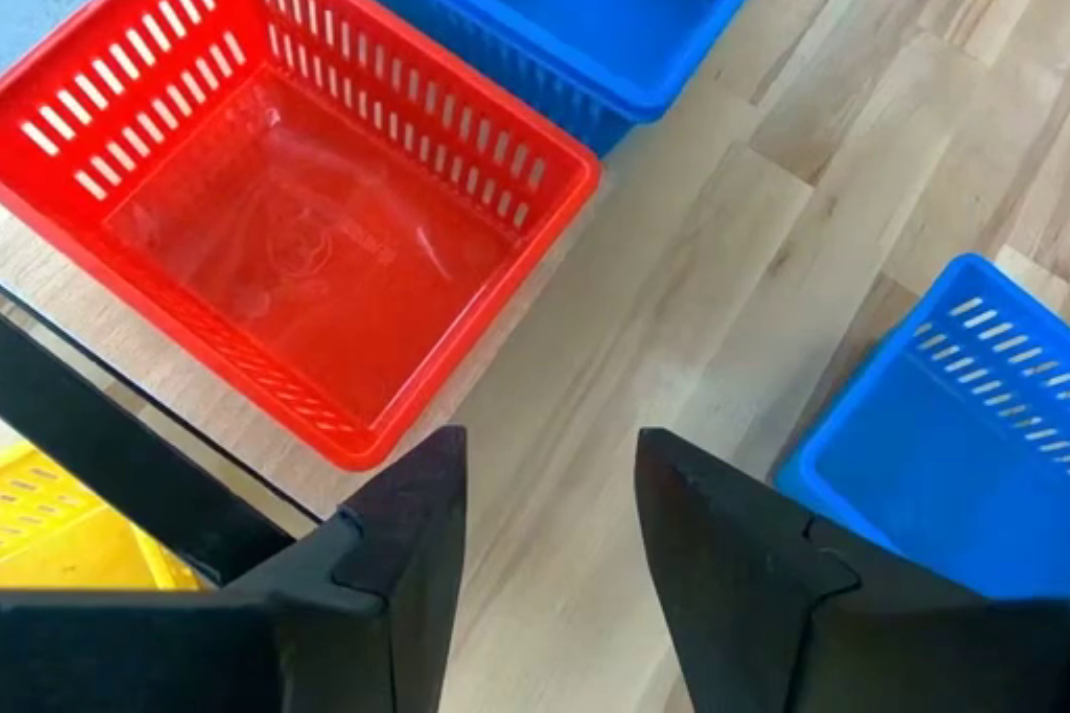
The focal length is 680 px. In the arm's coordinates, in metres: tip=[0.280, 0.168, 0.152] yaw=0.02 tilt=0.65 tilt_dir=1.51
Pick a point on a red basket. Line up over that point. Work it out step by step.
Red basket: pixel (281, 199)
Spot straight below the gripper: (503, 515)
Gap right in the picture ≈ -0.086 m
Gap up in the picture ≈ 0.112 m
Picture right, in the arm's axes = (cos(yaw), sin(yaw)) = (cos(0.02), sin(0.02)) = (1.000, 0.020)
Picture up, in the arm's axes = (-sin(yaw), cos(yaw)) = (-0.020, 1.000)
Move = gap right * picture right + gap up * picture up = -0.086 * (1.000, 0.020) + 0.112 * (-0.020, 1.000) = (-0.088, 0.110) m
New position = tip + move = (0.280, 0.168) + (-0.088, 0.110) = (0.192, 0.278) m
Length of the move = sqrt((-0.088)^2 + 0.110^2) = 0.141 m
Lined up to begin with (within 0.02 m)? 0.141 >= 0.02, so no
